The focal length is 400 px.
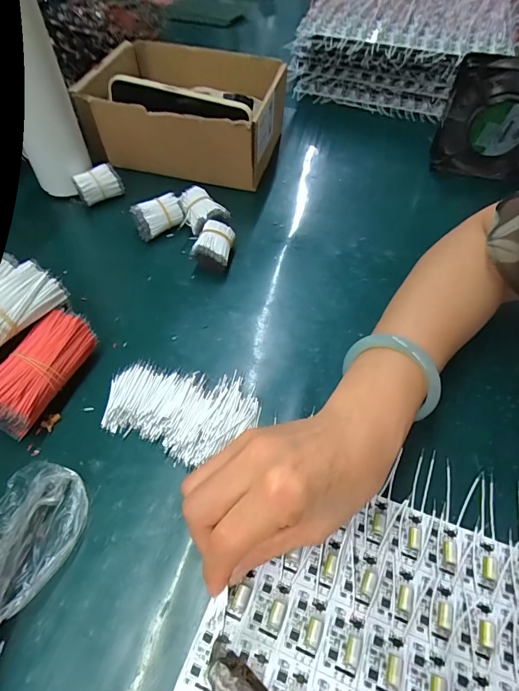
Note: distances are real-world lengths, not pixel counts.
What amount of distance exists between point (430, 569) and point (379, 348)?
14.4 centimetres

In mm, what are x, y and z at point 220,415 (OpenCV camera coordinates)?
(-30, 54, 306)

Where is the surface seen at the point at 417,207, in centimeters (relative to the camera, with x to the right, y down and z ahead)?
(21.0, -18.4, 52.6)

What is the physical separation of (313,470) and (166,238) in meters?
0.336

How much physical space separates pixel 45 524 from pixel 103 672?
0.093m

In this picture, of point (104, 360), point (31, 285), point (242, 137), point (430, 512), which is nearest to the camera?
point (430, 512)

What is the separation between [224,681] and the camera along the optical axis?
0.182m

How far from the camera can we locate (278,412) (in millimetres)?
319

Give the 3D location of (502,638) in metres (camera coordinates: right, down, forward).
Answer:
(0.140, 0.169, 0.229)

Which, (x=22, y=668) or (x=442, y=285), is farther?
(x=442, y=285)

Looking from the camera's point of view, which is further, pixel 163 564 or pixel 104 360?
pixel 104 360

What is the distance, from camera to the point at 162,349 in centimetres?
35.2

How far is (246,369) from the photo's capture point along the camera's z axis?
34.2cm

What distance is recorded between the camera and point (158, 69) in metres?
0.591

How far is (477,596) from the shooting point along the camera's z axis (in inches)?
9.48

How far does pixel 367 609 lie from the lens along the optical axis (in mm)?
237

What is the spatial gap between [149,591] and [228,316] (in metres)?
0.229

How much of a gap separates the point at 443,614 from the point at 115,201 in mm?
520

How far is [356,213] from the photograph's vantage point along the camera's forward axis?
48.9 cm

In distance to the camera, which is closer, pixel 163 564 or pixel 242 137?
pixel 163 564

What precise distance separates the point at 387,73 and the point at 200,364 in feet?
2.236

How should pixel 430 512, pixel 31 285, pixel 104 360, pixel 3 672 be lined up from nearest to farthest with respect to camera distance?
1. pixel 3 672
2. pixel 430 512
3. pixel 31 285
4. pixel 104 360

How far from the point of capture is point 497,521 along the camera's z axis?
0.881 ft
